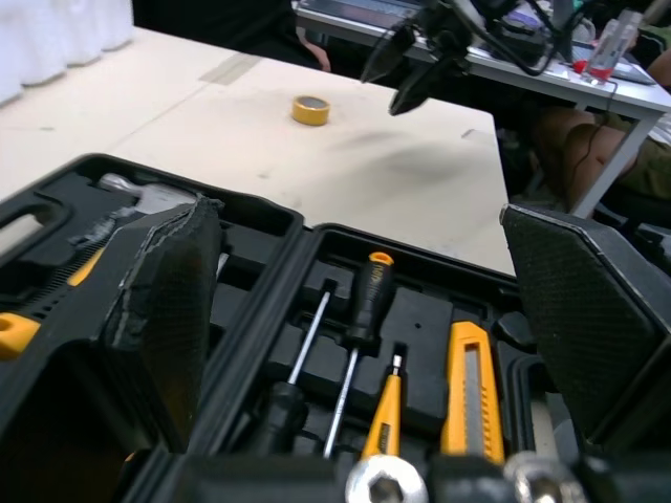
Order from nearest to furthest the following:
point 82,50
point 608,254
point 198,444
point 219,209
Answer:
1. point 608,254
2. point 198,444
3. point 219,209
4. point 82,50

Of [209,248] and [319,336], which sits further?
[319,336]

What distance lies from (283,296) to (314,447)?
86 millimetres

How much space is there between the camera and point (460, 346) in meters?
0.24

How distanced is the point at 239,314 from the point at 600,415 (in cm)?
18.5

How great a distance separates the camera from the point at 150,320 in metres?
0.06

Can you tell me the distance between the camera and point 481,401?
0.22 metres

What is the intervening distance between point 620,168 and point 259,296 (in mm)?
1180

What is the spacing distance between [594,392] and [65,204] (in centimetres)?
30.8

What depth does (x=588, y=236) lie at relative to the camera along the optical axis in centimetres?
7.1

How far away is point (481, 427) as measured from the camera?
20.6 centimetres

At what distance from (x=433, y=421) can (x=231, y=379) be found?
0.10 metres

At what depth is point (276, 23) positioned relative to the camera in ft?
2.90

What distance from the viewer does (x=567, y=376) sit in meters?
0.07

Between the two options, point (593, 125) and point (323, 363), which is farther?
point (593, 125)

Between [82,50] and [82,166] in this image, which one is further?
[82,50]

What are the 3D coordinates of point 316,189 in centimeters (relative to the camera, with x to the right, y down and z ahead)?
(-1.9, -5.9, 39.4)

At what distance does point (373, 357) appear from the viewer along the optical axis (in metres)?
0.23

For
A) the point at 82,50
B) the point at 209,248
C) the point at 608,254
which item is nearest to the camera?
the point at 608,254

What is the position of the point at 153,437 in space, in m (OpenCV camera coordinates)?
(-0.030, 0.030, 0.066)

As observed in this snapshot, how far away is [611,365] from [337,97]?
0.58 m

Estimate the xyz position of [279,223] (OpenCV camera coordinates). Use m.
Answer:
(-0.041, -0.020, 0.298)

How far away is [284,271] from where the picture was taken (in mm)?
257
